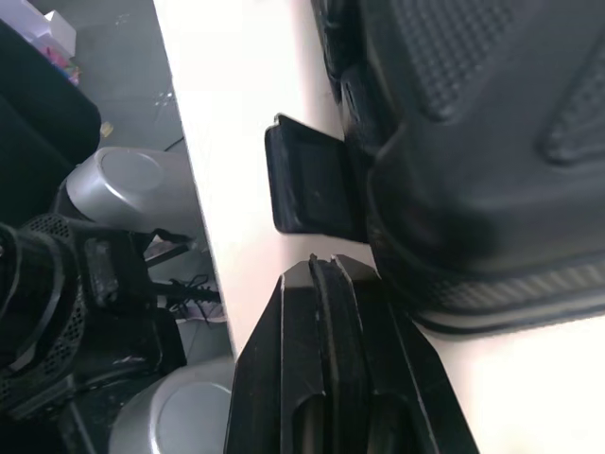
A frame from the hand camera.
Please tell me the depth of the latch at (302, 190) as seen from the camera. Measure in centimeters. Number only.
9.1
Checking: how far is the point at (456, 62) from the latch at (302, 190) in centimeters? Number only.
4.3
Could you estimate how far the point at (61, 331) is from the camera in centimeters? Number only.
23.3
Say the depth of the point at (148, 201). Measure in centimeters. Number only.
35.1
Compare the depth of the point at (147, 354) and the point at (456, 62). Which is farther?
point at (147, 354)
How far from the point at (148, 201) is the point at (43, 224) in centimeters? Number only.
9.5
Say the depth of the point at (492, 68). Measure in centimeters. Number only.
6.3
